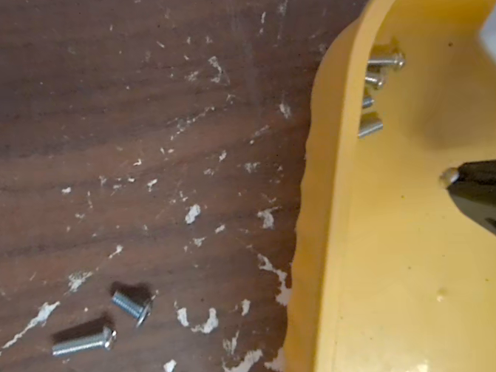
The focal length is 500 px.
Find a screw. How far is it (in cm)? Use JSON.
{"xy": [95, 341], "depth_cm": 19.1}
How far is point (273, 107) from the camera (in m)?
0.211
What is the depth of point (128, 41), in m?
0.201
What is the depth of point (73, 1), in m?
0.197
